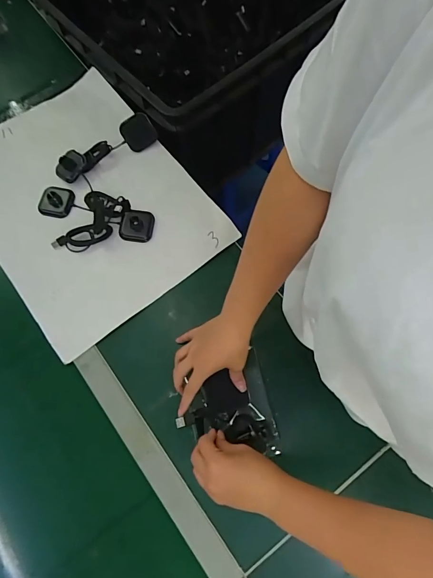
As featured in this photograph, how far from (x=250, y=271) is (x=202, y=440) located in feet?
0.756

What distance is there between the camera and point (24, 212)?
0.668 m

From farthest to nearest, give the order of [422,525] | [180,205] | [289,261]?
1. [180,205]
2. [289,261]
3. [422,525]

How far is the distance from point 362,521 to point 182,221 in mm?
508

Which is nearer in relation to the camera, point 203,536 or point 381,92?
point 381,92

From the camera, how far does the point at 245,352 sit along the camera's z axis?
48.9 centimetres

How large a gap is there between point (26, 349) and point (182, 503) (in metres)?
0.370

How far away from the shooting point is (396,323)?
0.209m

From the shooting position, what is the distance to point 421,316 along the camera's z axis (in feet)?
0.639

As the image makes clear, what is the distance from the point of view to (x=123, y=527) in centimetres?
51.3

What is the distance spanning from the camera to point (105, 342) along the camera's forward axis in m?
0.592

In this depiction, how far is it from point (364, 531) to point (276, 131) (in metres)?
0.902

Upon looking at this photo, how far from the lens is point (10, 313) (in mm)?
709

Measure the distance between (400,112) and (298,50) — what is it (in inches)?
26.58

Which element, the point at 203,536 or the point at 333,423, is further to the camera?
the point at 333,423

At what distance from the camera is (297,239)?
1.321 feet

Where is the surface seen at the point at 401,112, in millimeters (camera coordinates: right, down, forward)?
(102, -97, 198)

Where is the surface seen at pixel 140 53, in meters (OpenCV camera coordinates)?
(-0.165, -0.513, 0.784)

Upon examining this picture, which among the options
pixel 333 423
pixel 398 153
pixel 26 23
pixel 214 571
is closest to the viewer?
pixel 398 153

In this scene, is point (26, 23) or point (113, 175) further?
point (26, 23)

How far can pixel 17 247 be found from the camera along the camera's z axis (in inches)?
24.98

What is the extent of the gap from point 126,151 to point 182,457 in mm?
558

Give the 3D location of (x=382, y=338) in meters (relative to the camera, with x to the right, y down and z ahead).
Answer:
(0.102, 0.031, 0.221)
